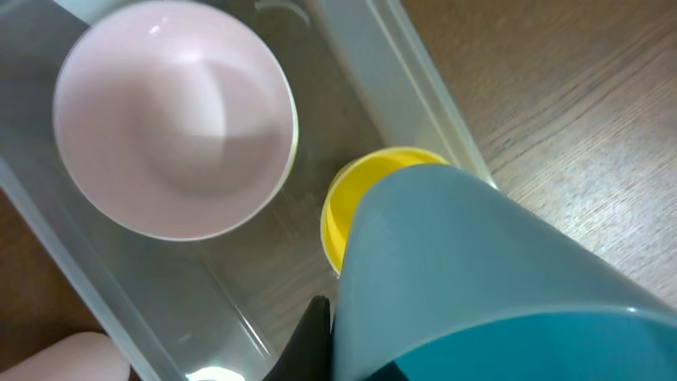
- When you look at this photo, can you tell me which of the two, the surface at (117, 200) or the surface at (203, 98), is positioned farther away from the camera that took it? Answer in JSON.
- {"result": "surface at (203, 98)"}
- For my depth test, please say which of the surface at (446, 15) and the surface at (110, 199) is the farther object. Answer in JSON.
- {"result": "surface at (446, 15)"}
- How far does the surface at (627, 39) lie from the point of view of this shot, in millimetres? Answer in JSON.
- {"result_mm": 253}
